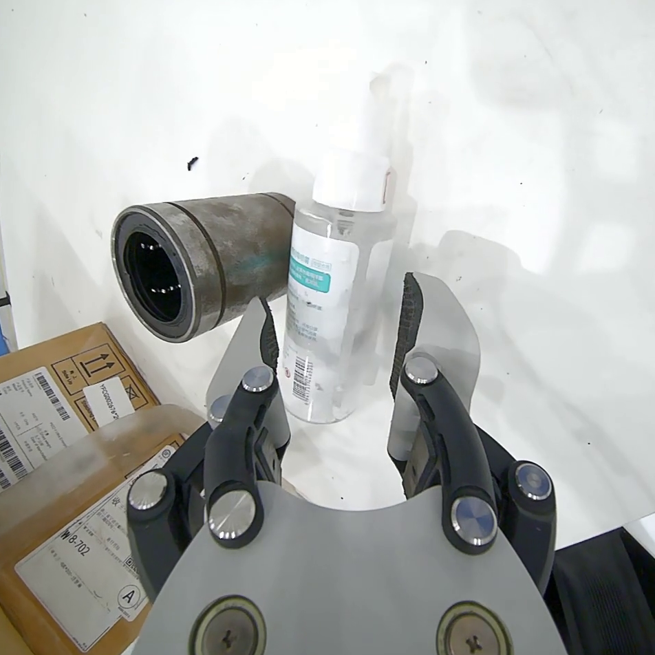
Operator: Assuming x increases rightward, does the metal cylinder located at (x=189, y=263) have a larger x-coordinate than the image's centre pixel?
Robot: no
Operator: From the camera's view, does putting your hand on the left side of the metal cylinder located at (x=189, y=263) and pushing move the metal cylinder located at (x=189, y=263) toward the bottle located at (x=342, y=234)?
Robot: yes
